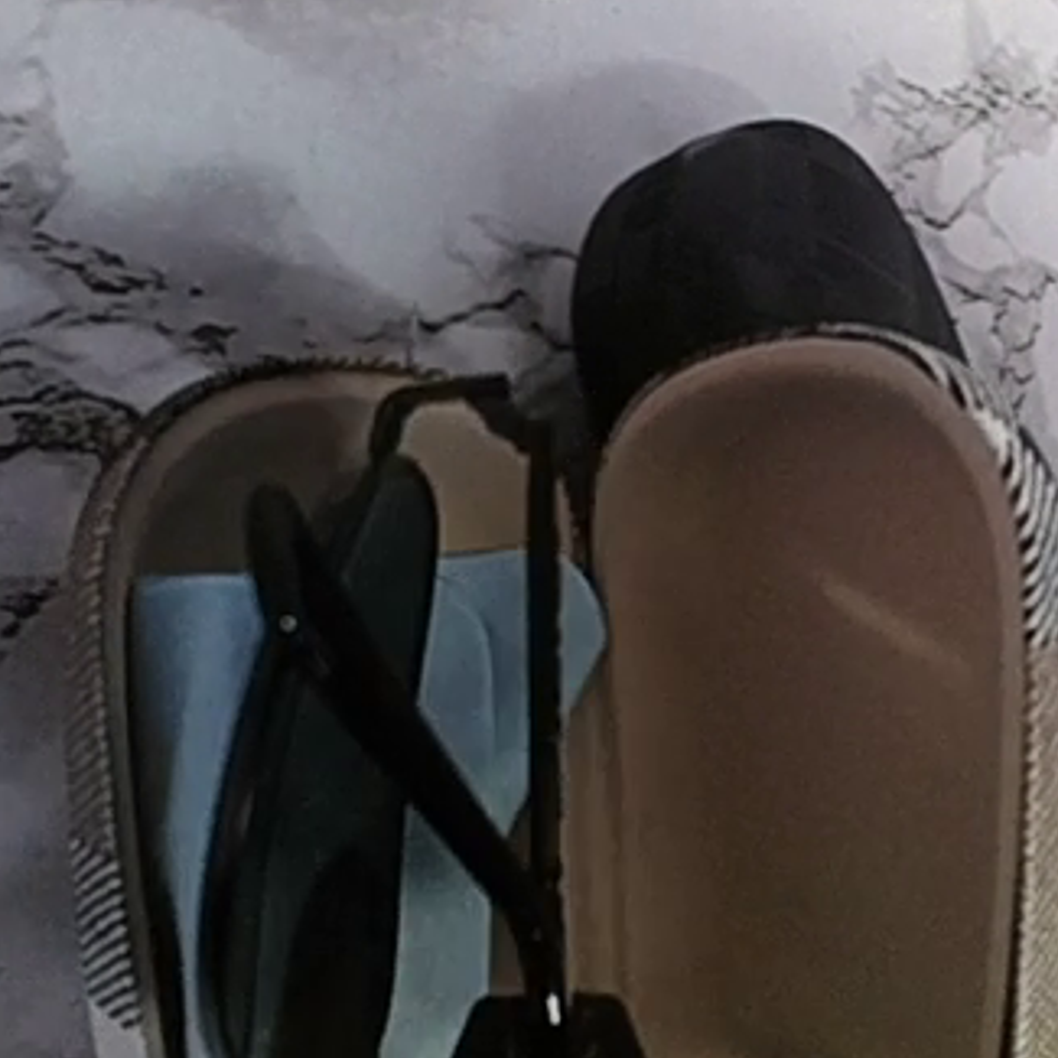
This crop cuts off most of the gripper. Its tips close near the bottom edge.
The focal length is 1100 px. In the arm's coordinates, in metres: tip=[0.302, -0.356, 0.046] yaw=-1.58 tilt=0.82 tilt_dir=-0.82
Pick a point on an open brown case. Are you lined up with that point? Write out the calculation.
Open brown case: pixel (812, 743)
Spot straight below the gripper: (359, 939)
Offset right in the picture ~ 0.017 m
Offset up in the picture ~ 0.028 m
Picture right, in the arm's axes = (cos(yaw), sin(yaw)) = (cos(-1.58), sin(-1.58)) = (-0.009, -1.000)
Picture up, in the arm's axes = (-sin(yaw), cos(yaw)) = (1.000, -0.009)
Move = offset right * picture right + offset up * picture up = 0.017 * (-0.009, -1.000) + 0.028 * (1.000, -0.009) = (0.028, -0.017) m
Target = tip + move = (0.302, -0.356) + (0.028, -0.017) = (0.330, -0.373) m
Length of the move = sqrt(0.028**2 + (-0.017)**2) = 0.033 m
Lined up (within 0.02 m)? 0.033 >= 0.02, so no
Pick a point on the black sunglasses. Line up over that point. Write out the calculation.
Black sunglasses: pixel (307, 776)
Spot straight below the gripper: (359, 939)
Offset right in the picture ~ -0.020 m
Offset up in the picture ~ 0.027 m
Picture right, in the arm's axes = (cos(yaw), sin(yaw)) = (cos(-1.58), sin(-1.58)) = (-0.009, -1.000)
Picture up, in the arm's axes = (-sin(yaw), cos(yaw)) = (1.000, -0.009)
Move = offset right * picture right + offset up * picture up = -0.020 * (-0.009, -1.000) + 0.027 * (1.000, -0.009) = (0.027, 0.020) m
Target = tip + move = (0.302, -0.356) + (0.027, 0.020) = (0.329, -0.336) m
Length of the move = sqrt(0.027**2 + 0.020**2) = 0.034 m
Lined up to begin with (within 0.02 m)? 0.034 >= 0.02, so no
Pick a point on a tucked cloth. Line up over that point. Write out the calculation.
Tucked cloth: pixel (183, 708)
Spot straight below the gripper: (359, 939)
Offset right in the picture ~ -0.030 m
Offset up in the picture ~ 0.033 m
Picture right, in the arm's axes = (cos(yaw), sin(yaw)) = (cos(-1.58), sin(-1.58)) = (-0.009, -1.000)
Picture up, in the arm's axes = (-sin(yaw), cos(yaw)) = (1.000, -0.009)
Move = offset right * picture right + offset up * picture up = -0.030 * (-0.009, -1.000) + 0.033 * (1.000, -0.009) = (0.033, 0.030) m
Target = tip + move = (0.302, -0.356) + (0.033, 0.030) = (0.335, -0.326) m
Length of the move = sqrt(0.033**2 + 0.030**2) = 0.045 m
Lined up to begin with (within 0.02 m)? 0.045 >= 0.02, so no
